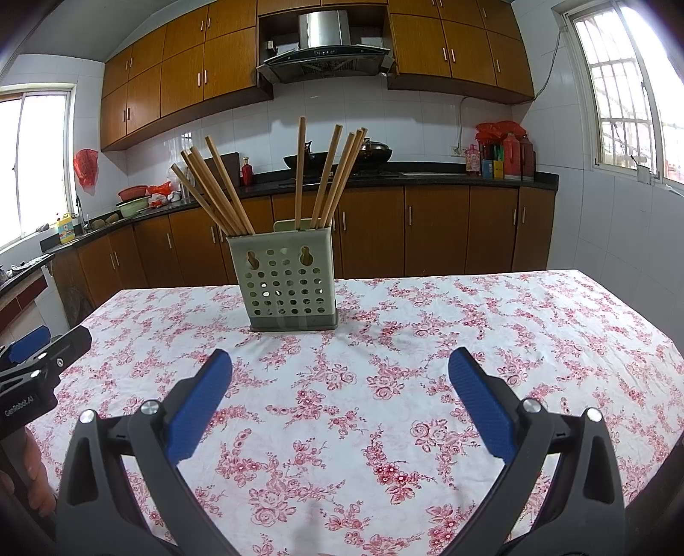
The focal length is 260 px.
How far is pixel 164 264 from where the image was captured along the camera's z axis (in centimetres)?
159.3

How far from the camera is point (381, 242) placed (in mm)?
1527

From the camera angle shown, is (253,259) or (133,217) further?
(133,217)

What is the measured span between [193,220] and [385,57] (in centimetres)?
164.5

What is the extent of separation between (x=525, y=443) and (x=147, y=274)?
2213mm

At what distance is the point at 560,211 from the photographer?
4.328ft

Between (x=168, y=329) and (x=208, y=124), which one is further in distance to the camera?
(x=208, y=124)

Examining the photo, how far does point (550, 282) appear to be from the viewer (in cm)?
43.5

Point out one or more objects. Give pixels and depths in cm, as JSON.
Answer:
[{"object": "table", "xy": [555, 324], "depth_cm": 30.6}]

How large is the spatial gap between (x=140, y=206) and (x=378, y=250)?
2007mm

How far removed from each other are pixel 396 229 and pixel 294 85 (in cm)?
140.1

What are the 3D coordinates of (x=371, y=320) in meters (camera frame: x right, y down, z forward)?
(0.044, 0.060, 0.379)

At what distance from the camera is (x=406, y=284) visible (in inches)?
18.84

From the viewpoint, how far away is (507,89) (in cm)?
123.6

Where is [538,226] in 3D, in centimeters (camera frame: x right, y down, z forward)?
(138.3, -36.9, 143.4)

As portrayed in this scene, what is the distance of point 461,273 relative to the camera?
1601 mm

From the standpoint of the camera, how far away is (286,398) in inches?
9.78

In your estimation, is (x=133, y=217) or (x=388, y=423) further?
(x=133, y=217)
